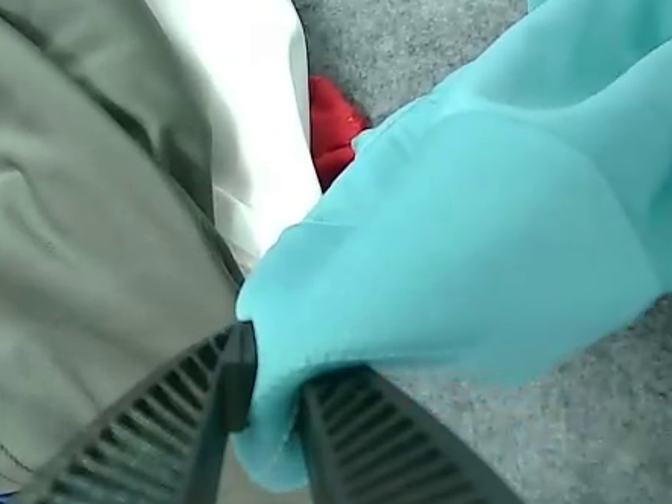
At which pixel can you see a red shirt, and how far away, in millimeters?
(336,125), 270 millimeters

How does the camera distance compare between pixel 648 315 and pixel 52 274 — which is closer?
pixel 52 274

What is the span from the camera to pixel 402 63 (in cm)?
28.4

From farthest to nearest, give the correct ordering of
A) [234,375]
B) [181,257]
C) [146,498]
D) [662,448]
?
[662,448] → [181,257] → [234,375] → [146,498]

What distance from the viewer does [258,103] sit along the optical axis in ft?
0.791

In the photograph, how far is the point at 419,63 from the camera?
0.284m

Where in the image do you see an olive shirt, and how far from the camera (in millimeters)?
(20, 208), 228 millimeters

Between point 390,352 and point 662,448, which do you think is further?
point 662,448

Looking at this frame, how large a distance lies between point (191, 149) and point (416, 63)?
0.359 feet

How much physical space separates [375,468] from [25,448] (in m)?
0.182

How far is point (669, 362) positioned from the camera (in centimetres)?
26.5

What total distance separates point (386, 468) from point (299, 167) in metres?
0.154

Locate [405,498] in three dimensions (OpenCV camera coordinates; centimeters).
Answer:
(0.9, 3.2, 9.0)

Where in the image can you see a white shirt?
(223, 41)

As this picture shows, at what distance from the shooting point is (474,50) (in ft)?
0.924

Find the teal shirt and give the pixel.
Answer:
(504, 225)

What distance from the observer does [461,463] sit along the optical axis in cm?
9.5

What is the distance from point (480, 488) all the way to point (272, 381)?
43mm

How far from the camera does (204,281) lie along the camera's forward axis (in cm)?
21.1

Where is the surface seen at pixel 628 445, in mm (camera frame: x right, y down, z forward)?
(109, 72, 265)

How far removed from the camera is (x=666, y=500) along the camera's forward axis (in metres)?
0.262
